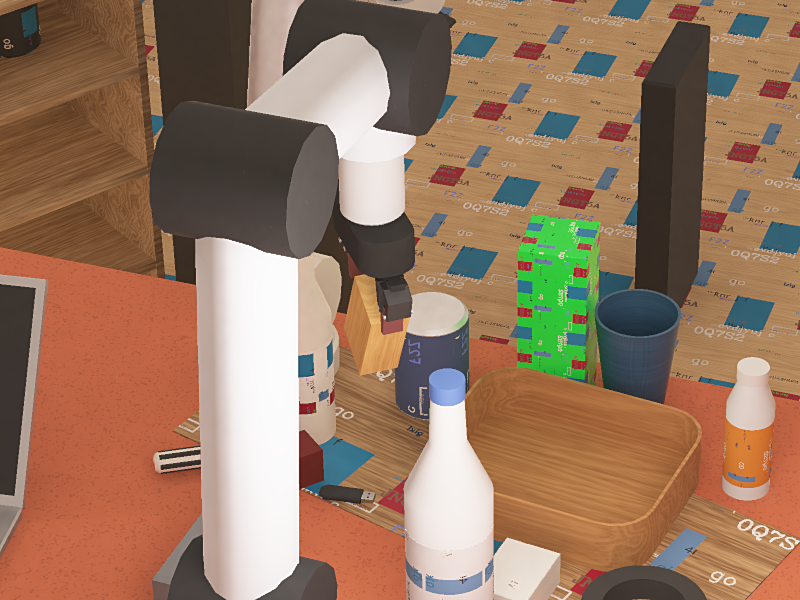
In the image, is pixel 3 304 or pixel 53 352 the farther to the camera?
pixel 53 352

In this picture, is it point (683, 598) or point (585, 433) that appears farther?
point (585, 433)

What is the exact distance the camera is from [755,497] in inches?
98.82

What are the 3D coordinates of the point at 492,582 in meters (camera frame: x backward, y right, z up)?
(-2.282, 0.080, -0.244)

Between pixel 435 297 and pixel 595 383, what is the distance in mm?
195

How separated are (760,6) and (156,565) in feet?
9.926

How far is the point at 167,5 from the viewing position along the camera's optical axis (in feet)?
11.590

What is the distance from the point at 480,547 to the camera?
7.338 feet

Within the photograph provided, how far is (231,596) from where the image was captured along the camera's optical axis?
82.48 inches

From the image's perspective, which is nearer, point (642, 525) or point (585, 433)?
point (642, 525)

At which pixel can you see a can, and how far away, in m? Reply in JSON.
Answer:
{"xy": [431, 349], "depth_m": 2.567}

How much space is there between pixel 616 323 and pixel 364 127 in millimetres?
632

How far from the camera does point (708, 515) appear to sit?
2.491m

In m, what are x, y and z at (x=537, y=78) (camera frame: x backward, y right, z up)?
(-4.990, 0.259, 0.418)

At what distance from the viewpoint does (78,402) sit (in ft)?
8.736

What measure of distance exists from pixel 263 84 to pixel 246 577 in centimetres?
61.9

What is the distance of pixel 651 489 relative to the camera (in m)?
2.520

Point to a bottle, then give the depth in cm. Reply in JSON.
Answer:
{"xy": [448, 506], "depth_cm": 220.3}

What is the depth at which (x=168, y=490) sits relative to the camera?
254.2cm
